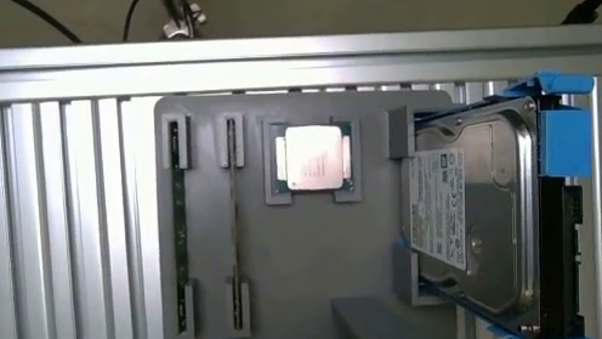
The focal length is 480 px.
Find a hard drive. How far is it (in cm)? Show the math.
Pixel: (490, 232)
Endpoints: (487, 102), (495, 323)
Apparent size = √((495 − 487)² + (323 − 102)²) = 221 px
True size ≈ 10.2 cm
Depth = focal length × true size / apparent size = 480 × 10.2 / 221 = 22.2 cm
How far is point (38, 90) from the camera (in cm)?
32.5
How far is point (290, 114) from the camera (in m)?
0.329
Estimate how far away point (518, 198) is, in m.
0.193
